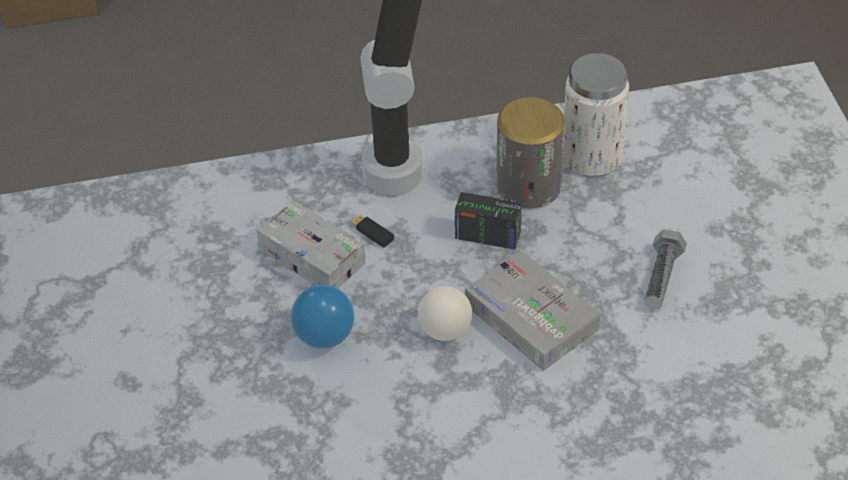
distance the plug near (373, 231) and the ball near (322, 316)
A) 0.4 m B) 0.2 m
Answer: B
In this image, is the plug near (373, 231) over 1.2 m away from the camera?
A) No B) Yes
Answer: B
Let me know the depth of the ball near (322, 316).
A) 1.6 m B) 2.6 m
Answer: A
Of pixel (442, 96) and the jar near (595, 114), which one is farther from the camera?
A) pixel (442, 96) B) the jar near (595, 114)
Answer: A
the depth at the box near (488, 220)?
A) 1.0 m B) 1.7 m C) 0.6 m
Answer: B
Please report the distance between the lens and pixel (461, 206).
A) 2.4 m B) 1.7 m
Answer: B
Depth of pixel (514, 305) from the viewer?
A) 1.7 m B) 1.0 m
Answer: A
